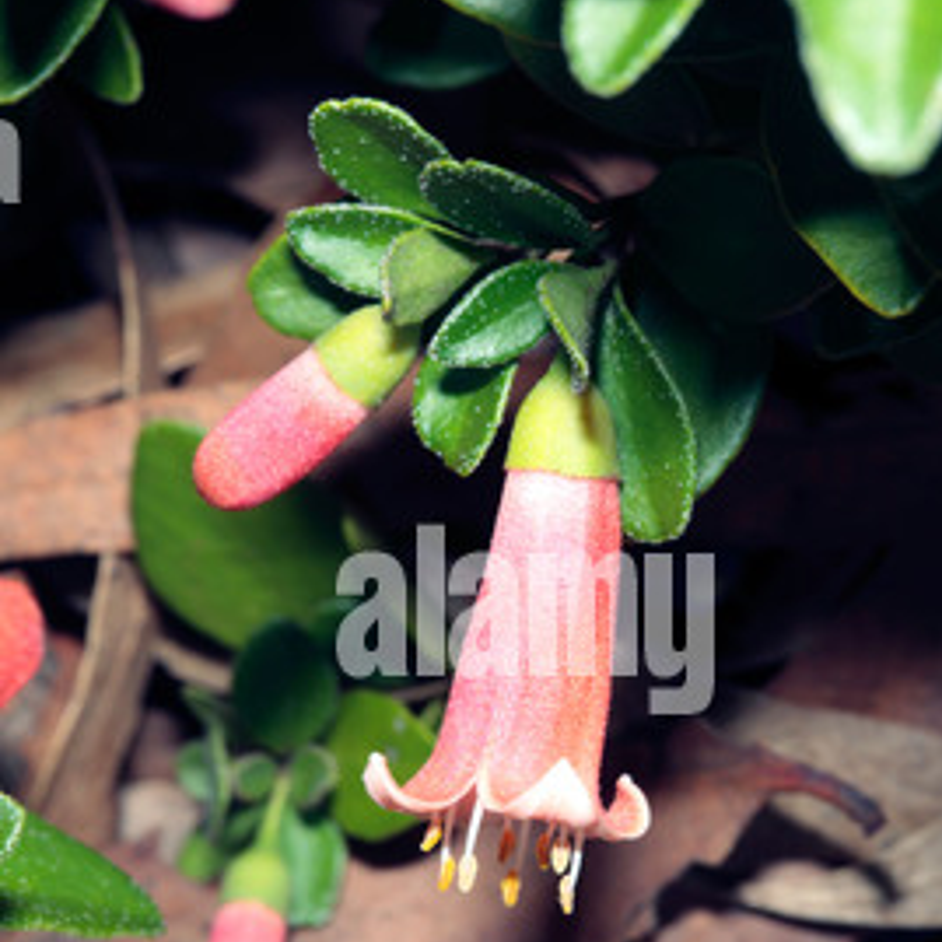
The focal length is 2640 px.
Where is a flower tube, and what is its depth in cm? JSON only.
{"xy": [534, 660], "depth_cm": 16.9}
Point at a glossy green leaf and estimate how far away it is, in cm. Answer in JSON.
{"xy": [838, 204], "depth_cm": 16.4}
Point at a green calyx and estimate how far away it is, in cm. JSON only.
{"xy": [565, 428], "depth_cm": 16.9}
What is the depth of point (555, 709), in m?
0.168
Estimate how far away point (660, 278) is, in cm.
18.7
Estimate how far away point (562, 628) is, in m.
0.169
